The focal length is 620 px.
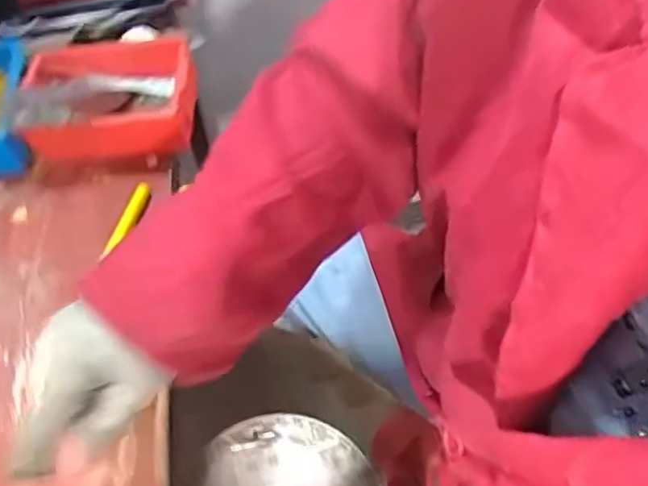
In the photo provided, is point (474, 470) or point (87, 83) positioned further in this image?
point (87, 83)

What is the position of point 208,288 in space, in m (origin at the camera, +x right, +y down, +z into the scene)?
(-0.066, 0.026, 0.353)

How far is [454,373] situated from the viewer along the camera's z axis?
0.37 meters

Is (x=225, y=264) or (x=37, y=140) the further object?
(x=37, y=140)

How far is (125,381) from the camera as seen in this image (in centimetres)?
34.6

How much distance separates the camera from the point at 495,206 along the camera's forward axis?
0.924ft

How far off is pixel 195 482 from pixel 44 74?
496 mm

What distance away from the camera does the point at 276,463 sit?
0.78 meters

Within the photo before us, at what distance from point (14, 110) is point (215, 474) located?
487mm

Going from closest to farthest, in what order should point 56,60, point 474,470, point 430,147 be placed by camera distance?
1. point 474,470
2. point 430,147
3. point 56,60

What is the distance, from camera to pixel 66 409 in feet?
1.10

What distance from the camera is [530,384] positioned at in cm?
27.1

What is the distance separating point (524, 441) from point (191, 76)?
1.440ft

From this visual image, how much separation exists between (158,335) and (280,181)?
114mm

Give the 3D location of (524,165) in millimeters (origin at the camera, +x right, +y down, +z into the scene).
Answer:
(83, -32, 258)

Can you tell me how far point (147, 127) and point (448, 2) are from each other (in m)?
0.31

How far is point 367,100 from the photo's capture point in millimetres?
370

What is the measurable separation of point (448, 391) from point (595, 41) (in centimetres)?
21.7

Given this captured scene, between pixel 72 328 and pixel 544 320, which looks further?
pixel 72 328

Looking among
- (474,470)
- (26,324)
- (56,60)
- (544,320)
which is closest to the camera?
(544,320)

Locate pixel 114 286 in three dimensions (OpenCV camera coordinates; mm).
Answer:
(-118, 25, 351)

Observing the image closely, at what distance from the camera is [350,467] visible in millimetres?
772

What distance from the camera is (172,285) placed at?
35.1 cm
